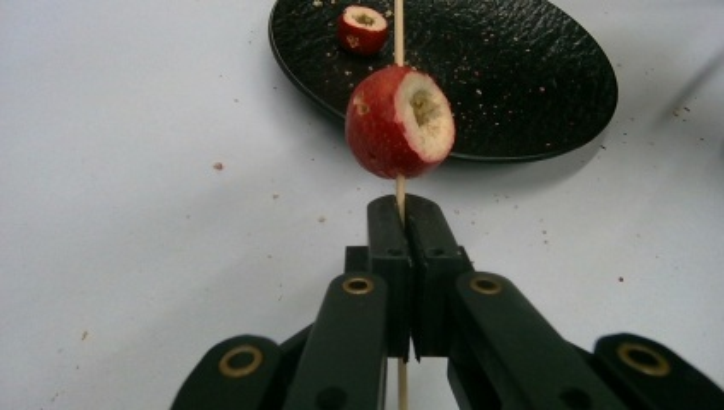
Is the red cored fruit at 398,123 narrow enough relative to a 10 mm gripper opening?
No
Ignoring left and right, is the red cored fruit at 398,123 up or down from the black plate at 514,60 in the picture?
down
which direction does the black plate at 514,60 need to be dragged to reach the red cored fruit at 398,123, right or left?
left
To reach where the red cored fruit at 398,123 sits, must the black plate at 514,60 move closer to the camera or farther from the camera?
closer
